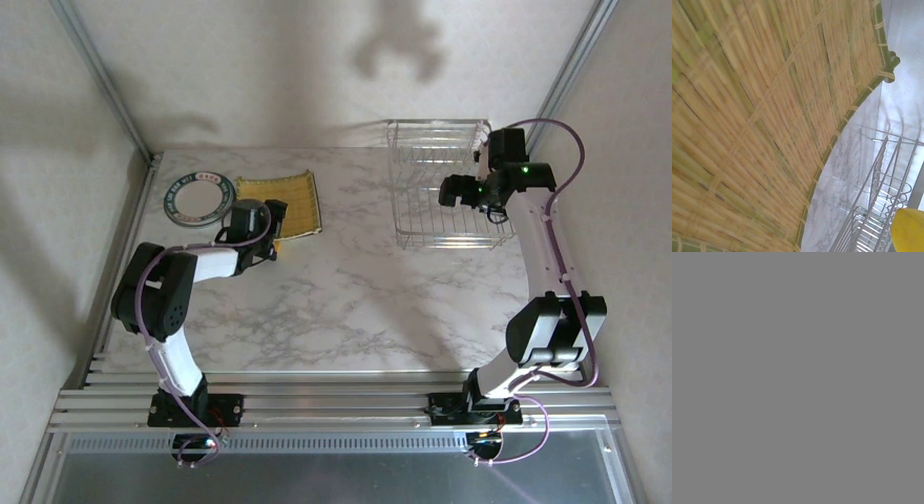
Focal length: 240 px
fingertip offset to the yellow plate @ column 729, row 121 (cm; count right and down and forward as positive): [-2.0, -2.9, 3.0]
